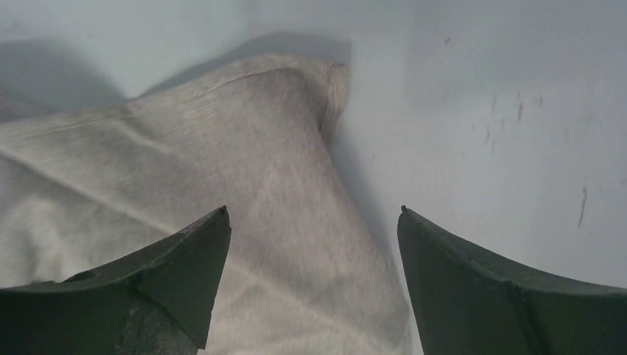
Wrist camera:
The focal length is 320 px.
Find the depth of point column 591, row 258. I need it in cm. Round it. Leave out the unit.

19

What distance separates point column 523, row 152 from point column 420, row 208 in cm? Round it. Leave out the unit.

6

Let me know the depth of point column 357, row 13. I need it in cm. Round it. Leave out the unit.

16

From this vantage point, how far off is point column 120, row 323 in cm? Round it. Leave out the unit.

7

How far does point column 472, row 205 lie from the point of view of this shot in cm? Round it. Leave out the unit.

19

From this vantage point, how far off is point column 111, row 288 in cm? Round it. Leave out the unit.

6

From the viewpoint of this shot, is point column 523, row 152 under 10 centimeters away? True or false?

false

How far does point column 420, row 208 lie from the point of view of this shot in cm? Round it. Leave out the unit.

20

